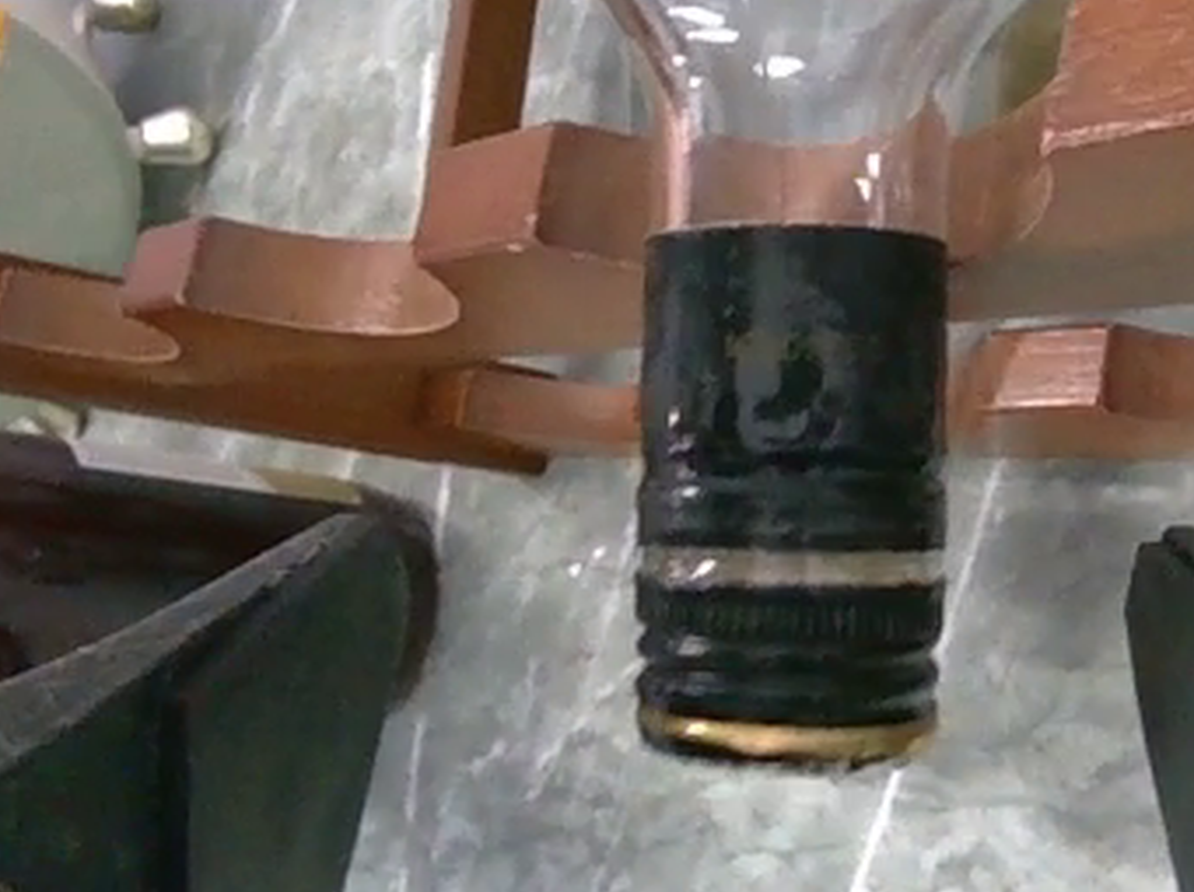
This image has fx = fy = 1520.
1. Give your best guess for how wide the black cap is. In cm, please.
~2.8 centimetres
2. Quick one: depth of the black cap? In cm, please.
~13.2 centimetres
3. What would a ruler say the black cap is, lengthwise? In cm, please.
~4.6 centimetres
